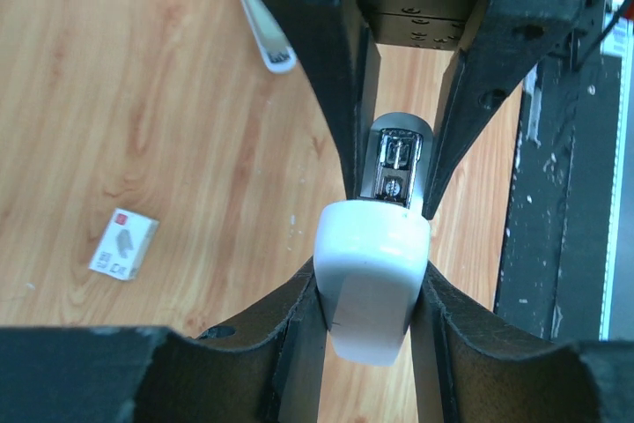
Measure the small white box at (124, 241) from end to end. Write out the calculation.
Physical size ≈ 5.3 cm
Opposite edges: (110, 275), (137, 214)
Size in pixels = √((137 - 110)² + (275 - 214)²) = 67 px
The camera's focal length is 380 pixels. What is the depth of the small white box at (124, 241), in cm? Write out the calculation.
Distance = focal length · physical size / size in pixels = 380 · 5.3 / 67 = 30.1 cm
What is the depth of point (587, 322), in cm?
39.3
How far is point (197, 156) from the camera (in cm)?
34.7
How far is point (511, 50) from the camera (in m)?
0.104
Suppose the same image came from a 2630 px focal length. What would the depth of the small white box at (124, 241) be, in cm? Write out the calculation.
Distance = focal length · physical size / size in pixels = 2630 · 5.3 / 67 = 208.0 cm
